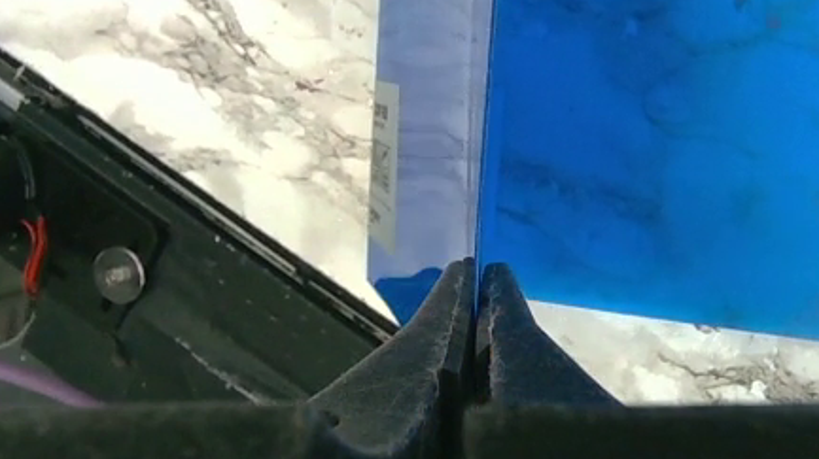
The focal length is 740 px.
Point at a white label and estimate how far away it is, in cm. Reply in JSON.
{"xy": [384, 155], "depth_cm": 34.9}
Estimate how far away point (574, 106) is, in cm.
32.5
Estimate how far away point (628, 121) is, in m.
0.321
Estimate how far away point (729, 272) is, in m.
0.319
